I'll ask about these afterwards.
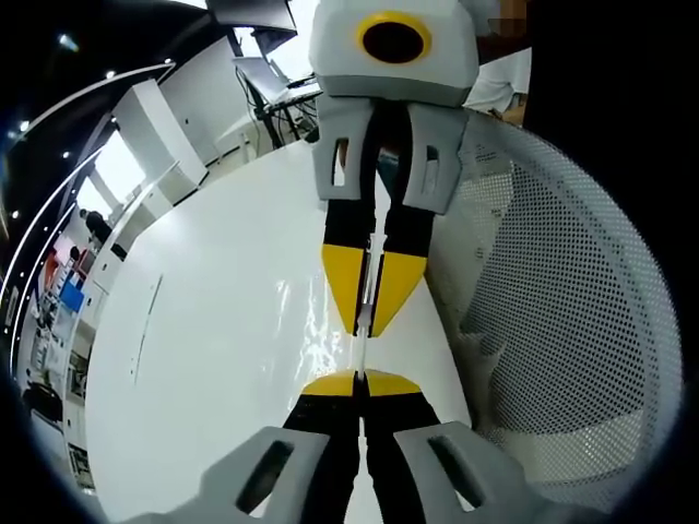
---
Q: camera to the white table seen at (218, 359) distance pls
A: The white table seen at (218, 359) sits about 26.7 centimetres away.
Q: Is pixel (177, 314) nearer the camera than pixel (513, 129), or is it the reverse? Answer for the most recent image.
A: Pixel (513, 129) is the nearer one.
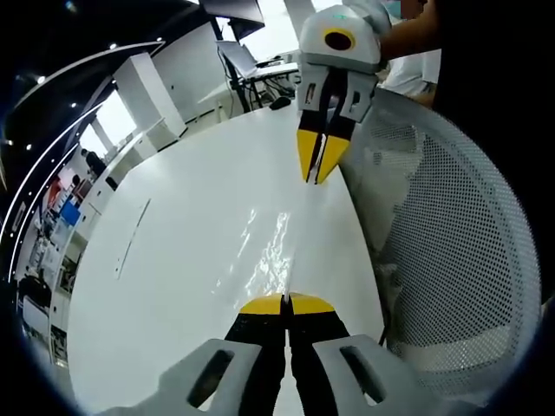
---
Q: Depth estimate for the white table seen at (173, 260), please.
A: Roughly 31.5 centimetres from the viewpoint.
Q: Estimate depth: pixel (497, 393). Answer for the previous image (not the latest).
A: It's about 16.7 centimetres away.
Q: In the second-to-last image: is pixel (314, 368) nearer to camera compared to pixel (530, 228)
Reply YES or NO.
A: NO
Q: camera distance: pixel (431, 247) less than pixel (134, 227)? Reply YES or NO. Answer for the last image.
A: YES
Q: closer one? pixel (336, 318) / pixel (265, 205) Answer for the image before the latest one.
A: Pixel (336, 318).
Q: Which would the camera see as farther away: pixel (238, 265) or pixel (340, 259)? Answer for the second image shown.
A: Pixel (238, 265), I'd say.
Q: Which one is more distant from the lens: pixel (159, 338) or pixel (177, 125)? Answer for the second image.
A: Pixel (177, 125), I'd say.
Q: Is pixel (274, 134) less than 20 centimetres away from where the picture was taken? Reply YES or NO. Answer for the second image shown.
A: NO
